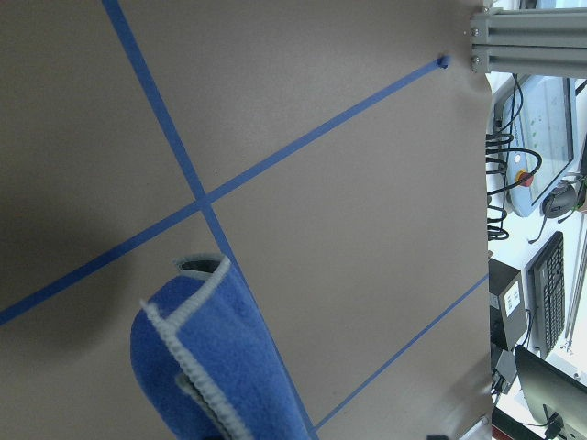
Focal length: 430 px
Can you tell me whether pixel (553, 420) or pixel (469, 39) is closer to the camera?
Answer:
pixel (469, 39)
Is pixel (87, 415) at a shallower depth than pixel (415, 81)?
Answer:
yes
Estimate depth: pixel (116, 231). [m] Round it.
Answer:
0.34 m
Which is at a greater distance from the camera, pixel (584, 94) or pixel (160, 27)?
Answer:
pixel (584, 94)
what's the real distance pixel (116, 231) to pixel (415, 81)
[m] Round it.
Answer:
0.35 m
